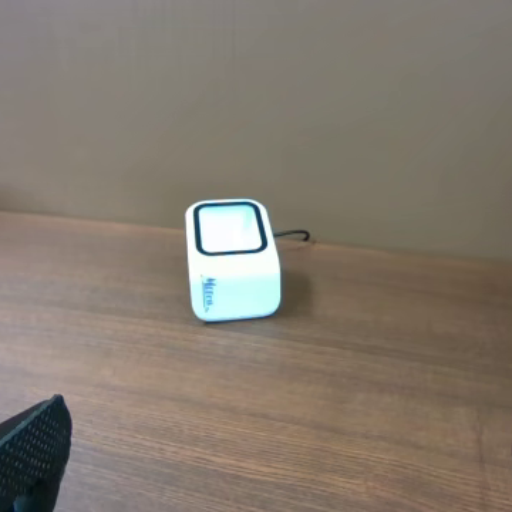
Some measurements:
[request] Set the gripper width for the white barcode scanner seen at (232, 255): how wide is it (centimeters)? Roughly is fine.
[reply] Just about 9 centimeters.
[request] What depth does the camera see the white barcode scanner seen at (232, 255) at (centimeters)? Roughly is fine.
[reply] 46 centimeters or so.
